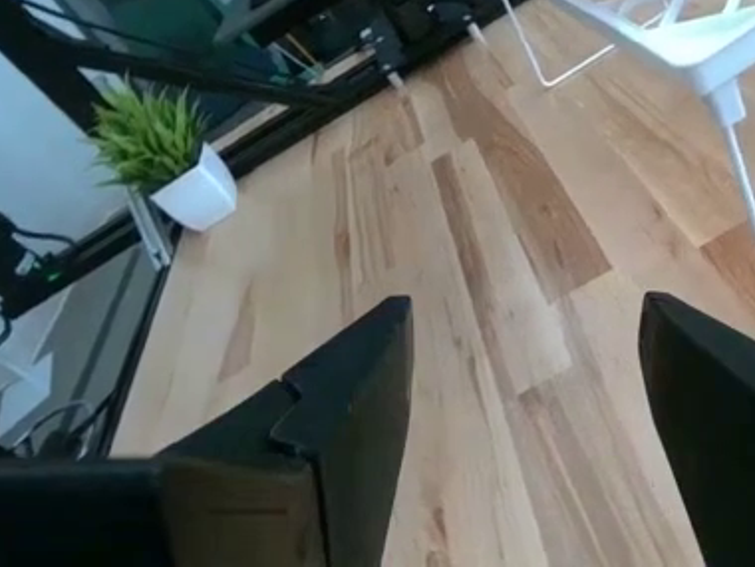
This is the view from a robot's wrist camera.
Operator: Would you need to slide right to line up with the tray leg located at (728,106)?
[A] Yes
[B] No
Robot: A
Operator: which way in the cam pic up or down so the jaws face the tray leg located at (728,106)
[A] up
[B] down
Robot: A
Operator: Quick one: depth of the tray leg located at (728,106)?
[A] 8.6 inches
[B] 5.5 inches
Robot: A
